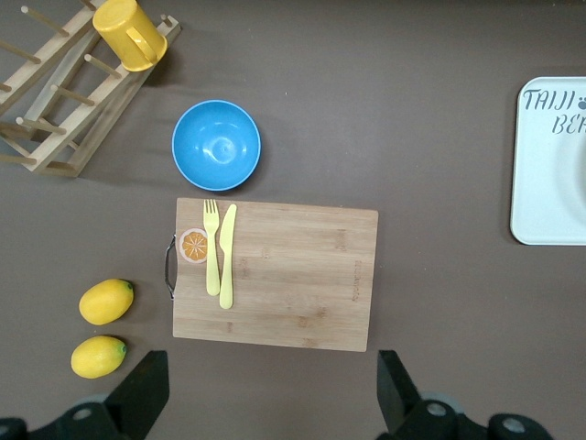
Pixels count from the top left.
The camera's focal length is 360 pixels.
Camera view: the wooden cutting board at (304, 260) left or right of the gripper? Answer: Right, I think.
How far should I advance the hand so its fingertips are level with the wooden cutting board? Give it in inches. Answer: It's 16.3 in.
Can you tell me how I should move the hand, sideways, vertically and forward or back, to get to the yellow knife? Give it in inches. Answer: Travel 4.0 in left, 0.4 in up and 16.3 in forward.
